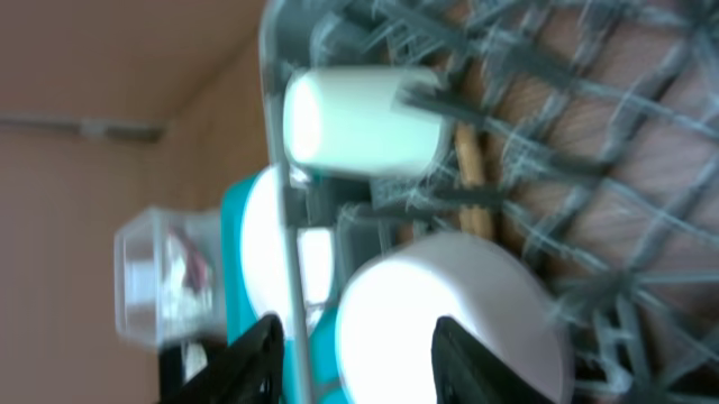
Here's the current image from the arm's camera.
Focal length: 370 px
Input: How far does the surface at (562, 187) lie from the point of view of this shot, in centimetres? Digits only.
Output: 20.3
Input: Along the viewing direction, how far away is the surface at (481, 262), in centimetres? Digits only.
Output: 17.1
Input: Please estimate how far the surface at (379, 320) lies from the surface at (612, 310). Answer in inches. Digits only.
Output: 4.6
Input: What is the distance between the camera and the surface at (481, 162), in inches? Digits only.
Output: 9.1
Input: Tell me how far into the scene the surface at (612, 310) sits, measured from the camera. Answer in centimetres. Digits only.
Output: 18.1
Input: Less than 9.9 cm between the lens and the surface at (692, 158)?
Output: no
